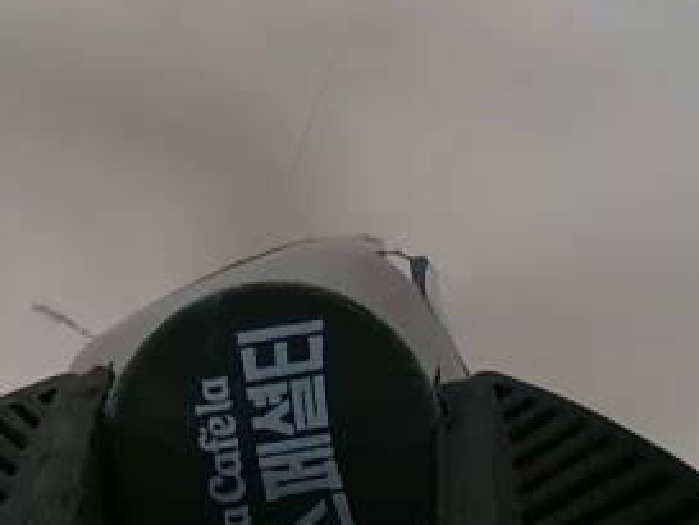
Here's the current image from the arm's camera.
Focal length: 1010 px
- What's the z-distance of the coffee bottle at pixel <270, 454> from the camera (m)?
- 0.108 metres.
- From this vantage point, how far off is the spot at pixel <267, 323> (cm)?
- 10.8 centimetres.
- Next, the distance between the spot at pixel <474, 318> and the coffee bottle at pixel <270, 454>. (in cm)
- 22.3 centimetres.
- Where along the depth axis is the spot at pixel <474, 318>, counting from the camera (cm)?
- 32.5 centimetres.
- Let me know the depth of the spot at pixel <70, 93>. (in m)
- 0.346 metres.
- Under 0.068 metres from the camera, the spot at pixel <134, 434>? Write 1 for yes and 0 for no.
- 0
